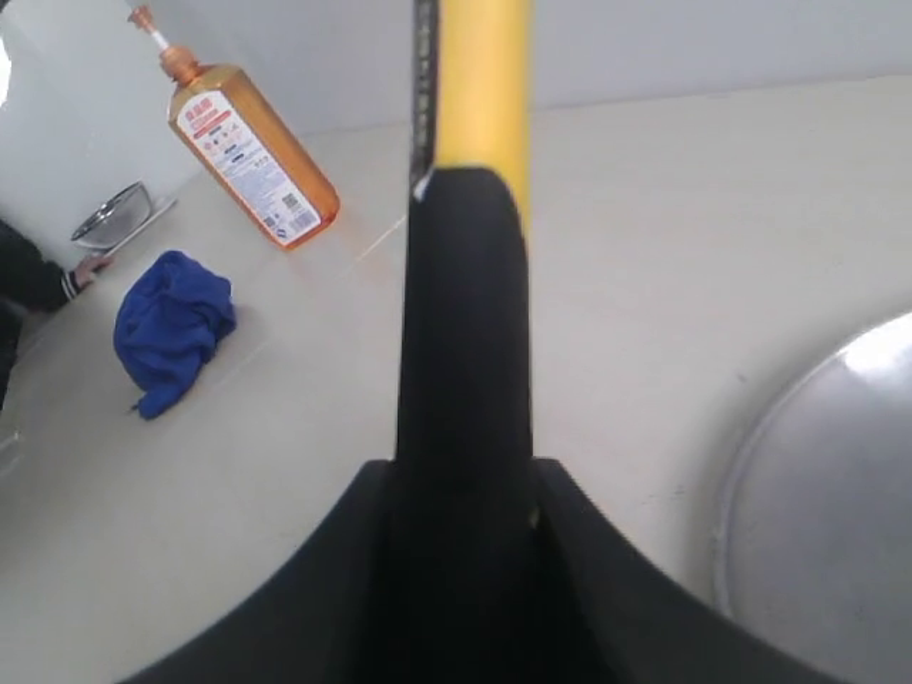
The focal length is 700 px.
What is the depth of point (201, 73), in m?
0.775
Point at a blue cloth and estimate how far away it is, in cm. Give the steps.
Pixel: (175, 314)
Edges: (132, 376), (209, 272)
Apparent size = sqrt((209 - 132)**2 + (376 - 272)**2) = 129 px
True size ~ 13.8 cm
Distance = focal length * true size / apparent size = 700 * 13.8 / 129 = 74.9 cm
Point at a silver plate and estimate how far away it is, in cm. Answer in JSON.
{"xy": [815, 527], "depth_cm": 23.4}
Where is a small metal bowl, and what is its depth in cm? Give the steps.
Pixel: (124, 213)
Edges: (82, 246), (147, 195)
Apparent size = sqrt((147 - 82)**2 + (246 - 195)**2) = 83 px
True size ~ 19.7 cm
Distance = focal length * true size / apparent size = 700 * 19.7 / 83 = 166.1 cm
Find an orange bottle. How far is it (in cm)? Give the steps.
Pixel: (220, 114)
Edges: (192, 150), (260, 93)
Apparent size = sqrt((260 - 192)**2 + (150 - 93)**2) = 89 px
True size ~ 9.9 cm
Distance = focal length * true size / apparent size = 700 * 9.9 / 89 = 77.9 cm
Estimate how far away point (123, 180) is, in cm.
179.0
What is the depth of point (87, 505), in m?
0.617
